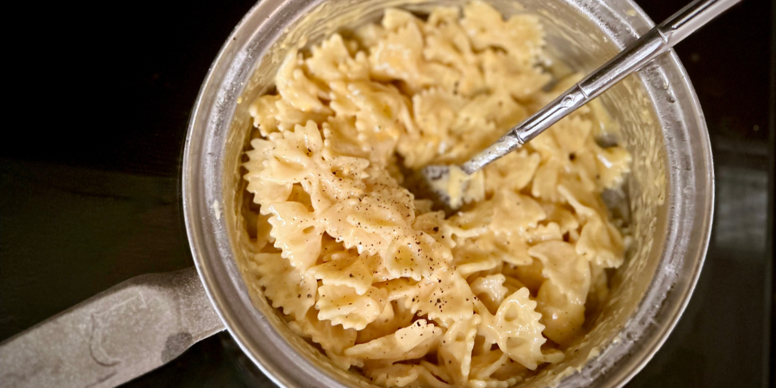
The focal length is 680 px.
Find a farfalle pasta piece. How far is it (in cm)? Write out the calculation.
Position in the image: (562, 290)
Opposite edges: (559, 241), (566, 344)
Size in the image = √((566 - 559)² + (344 - 241)²) = 103 px
Physical size ≈ 3.5 cm
Distance = focal length · physical size / size in the image = 680 · 3.5 / 103 = 23.1 cm
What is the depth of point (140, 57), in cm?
23.4
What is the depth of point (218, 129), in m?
0.205
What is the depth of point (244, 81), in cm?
20.9
